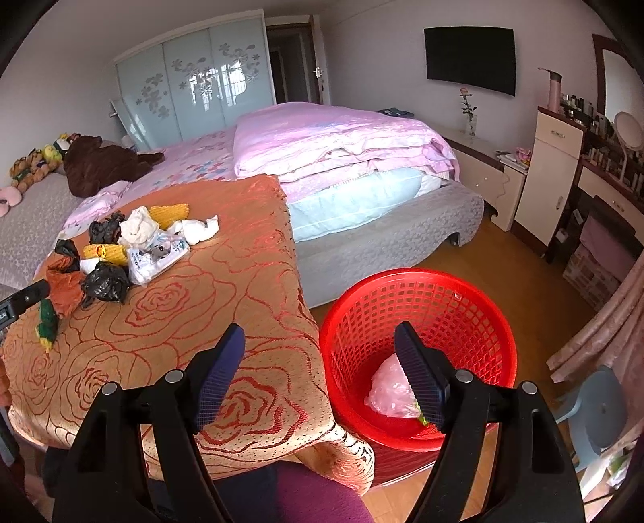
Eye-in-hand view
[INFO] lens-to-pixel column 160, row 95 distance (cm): 231.7
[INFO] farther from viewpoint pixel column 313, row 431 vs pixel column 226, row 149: pixel column 226, row 149
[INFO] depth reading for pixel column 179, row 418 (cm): 5.2
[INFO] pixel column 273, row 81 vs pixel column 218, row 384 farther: pixel column 273, row 81
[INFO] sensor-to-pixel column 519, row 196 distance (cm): 101.6
